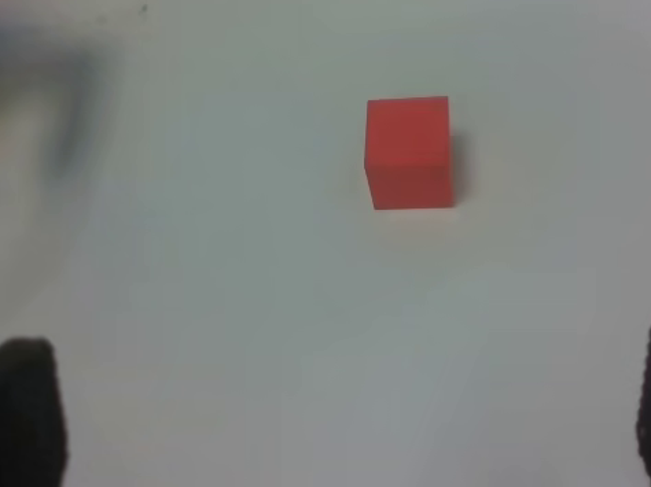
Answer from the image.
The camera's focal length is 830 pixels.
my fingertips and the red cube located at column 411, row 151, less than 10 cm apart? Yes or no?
No.

